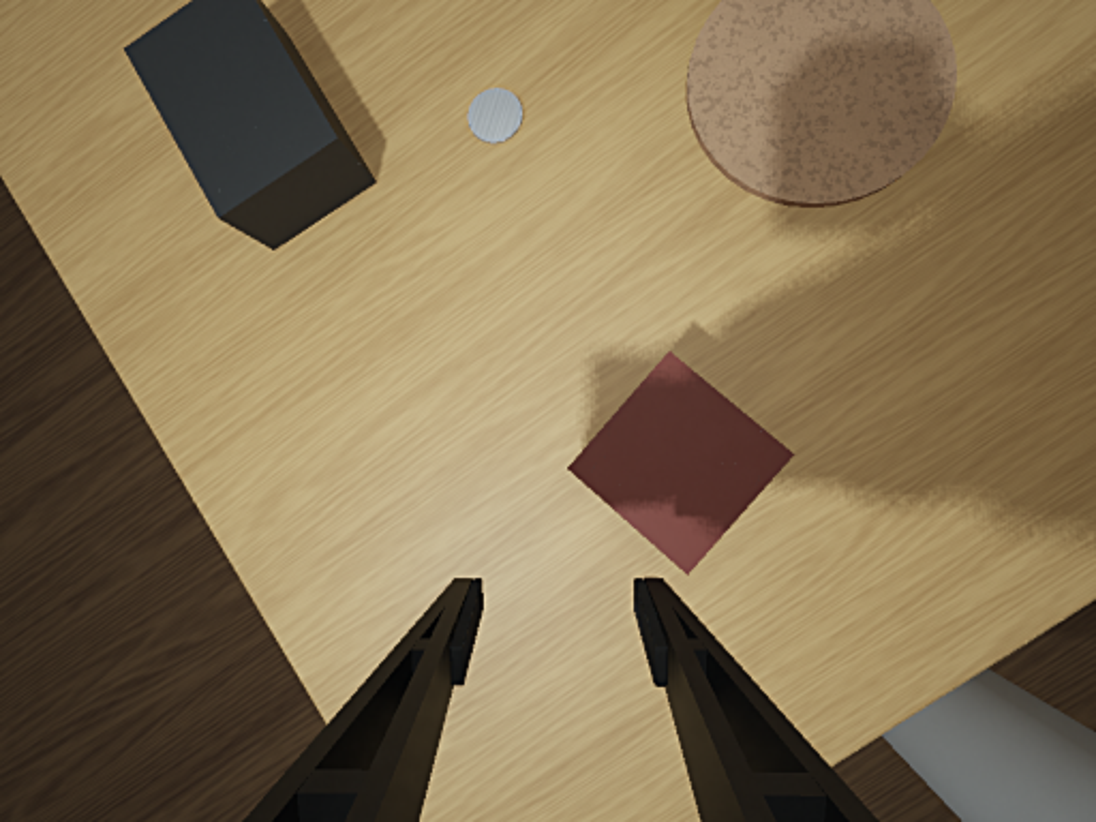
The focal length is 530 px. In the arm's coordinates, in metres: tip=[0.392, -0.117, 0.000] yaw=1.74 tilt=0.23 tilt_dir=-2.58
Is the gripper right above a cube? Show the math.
Cube: pixel (679, 463)
Spot straight below the gripper: (578, 525)
Error right in the picture ≈ 0.032 m
Error up in the picture ≈ 0.026 m
Picture right, in the arm's axes = (cos(yaw), sin(yaw)) = (cos(1.74), sin(1.74)) = (-0.168, 0.986)
Picture up, in the arm's axes = (-sin(yaw), cos(yaw)) = (-0.986, -0.168)
Move = error right * picture right + error up * picture up = 0.032 * (-0.168, 0.986) + 0.026 * (-0.986, -0.168) = (-0.031, 0.027) m
Goal = tip + move = (0.392, -0.117) + (-0.031, 0.027) = (0.361, -0.090) m
Length of the move = sqrt((-0.031)^2 + 0.027^2) = 0.041 m
Lined up (within 0.02 m)? 0.041 >= 0.02, so no
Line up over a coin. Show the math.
Coin: pixel (495, 116)
Spot straight below the gripper: (578, 525)
Error right in the picture ≈ -0.033 m
Error up in the picture ≈ 0.164 m
Picture right, in the arm's axes = (cos(yaw), sin(yaw)) = (cos(1.74), sin(1.74)) = (-0.168, 0.986)
Picture up, in the arm's axes = (-sin(yaw), cos(yaw)) = (-0.986, -0.168)
Move = error right * picture right + error up * picture up = -0.033 * (-0.168, 0.986) + 0.164 * (-0.986, -0.168) = (-0.156, -0.060) m
Goal = tip + move = (0.392, -0.117) + (-0.156, -0.060) = (0.236, -0.177) m
Length of the move = sqrt((-0.156)^2 + (-0.060)^2) = 0.167 m
Lined up already (within 0.02 m)? 0.167 >= 0.02, so no
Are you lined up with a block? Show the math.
Block: pixel (249, 118)
Spot straight below the gripper: (578, 525)
Error right in the picture ≈ -0.117 m
Error up in the picture ≈ 0.150 m
Picture right, in the arm's axes = (cos(yaw), sin(yaw)) = (cos(1.74), sin(1.74)) = (-0.168, 0.986)
Picture up, in the arm's axes = (-sin(yaw), cos(yaw)) = (-0.986, -0.168)
Move = error right * picture right + error up * picture up = -0.117 * (-0.168, 0.986) + 0.150 * (-0.986, -0.168) = (-0.128, -0.141) m
Goal = tip + move = (0.392, -0.117) + (-0.128, -0.141) = (0.264, -0.258) m
Length of the move = sqrt((-0.128)^2 + (-0.141)^2) = 0.190 m
Lined up (within 0.02 m)? 0.190 >= 0.02, so no
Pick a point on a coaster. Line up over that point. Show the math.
Coaster: pixel (820, 95)
Spot straight below the gripper: (578, 525)
Error right in the picture ≈ 0.092 m
Error up in the picture ≈ 0.163 m
Picture right, in the arm's axes = (cos(yaw), sin(yaw)) = (cos(1.74), sin(1.74)) = (-0.168, 0.986)
Picture up, in the arm's axes = (-sin(yaw), cos(yaw)) = (-0.986, -0.168)
Move = error right * picture right + error up * picture up = 0.092 * (-0.168, 0.986) + 0.163 * (-0.986, -0.168) = (-0.176, 0.063) m
Goal = tip + move = (0.392, -0.117) + (-0.176, 0.063) = (0.216, -0.054) m
Length of the move = sqrt((-0.176)^2 + 0.063^2) = 0.187 m
Lined up already (within 0.02 m)? 0.187 >= 0.02, so no
